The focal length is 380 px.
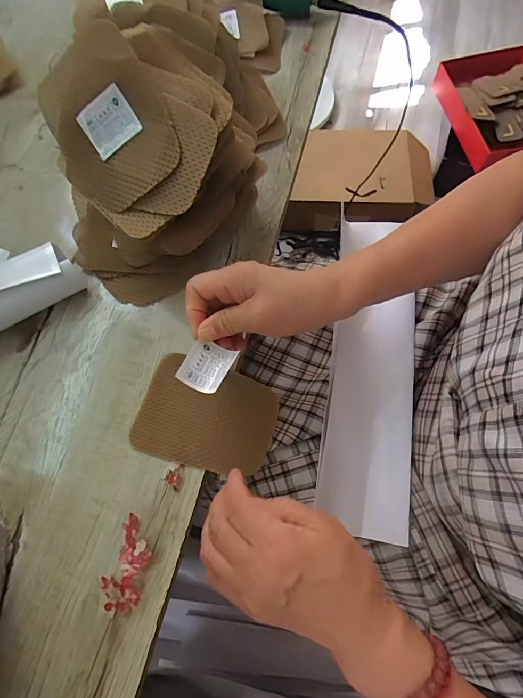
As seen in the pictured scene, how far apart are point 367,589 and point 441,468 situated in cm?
11.7

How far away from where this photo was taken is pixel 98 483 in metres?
0.351

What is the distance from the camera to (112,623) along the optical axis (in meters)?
0.309

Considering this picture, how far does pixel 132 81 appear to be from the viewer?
31.1 centimetres

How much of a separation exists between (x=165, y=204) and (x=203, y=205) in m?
0.033

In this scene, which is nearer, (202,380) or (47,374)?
(202,380)

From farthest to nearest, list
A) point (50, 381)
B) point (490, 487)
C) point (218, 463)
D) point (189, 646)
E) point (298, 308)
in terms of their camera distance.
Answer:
point (189, 646) → point (50, 381) → point (218, 463) → point (298, 308) → point (490, 487)

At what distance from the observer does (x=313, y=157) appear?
1020mm

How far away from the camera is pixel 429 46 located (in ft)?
4.322

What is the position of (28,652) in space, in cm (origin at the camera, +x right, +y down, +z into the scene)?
(-18.8, 24.5, 31.0)

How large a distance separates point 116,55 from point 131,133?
5.7 cm

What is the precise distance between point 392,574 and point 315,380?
0.626 feet

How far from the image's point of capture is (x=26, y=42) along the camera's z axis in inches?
22.63

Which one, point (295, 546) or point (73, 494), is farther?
point (73, 494)

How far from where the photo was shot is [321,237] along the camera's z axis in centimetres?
106.0

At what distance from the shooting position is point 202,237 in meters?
0.351

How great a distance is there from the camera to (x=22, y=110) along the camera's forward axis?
53.5cm

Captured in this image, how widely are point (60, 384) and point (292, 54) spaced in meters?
0.539

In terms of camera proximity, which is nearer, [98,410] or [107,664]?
[107,664]

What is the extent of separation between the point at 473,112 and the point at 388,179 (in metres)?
0.234

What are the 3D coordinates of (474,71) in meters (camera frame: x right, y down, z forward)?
(0.560, -0.729, 1.009)

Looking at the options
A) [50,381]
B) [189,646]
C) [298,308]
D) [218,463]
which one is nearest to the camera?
[298,308]

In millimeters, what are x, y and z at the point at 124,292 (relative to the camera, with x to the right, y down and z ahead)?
(-148, -61, 416)
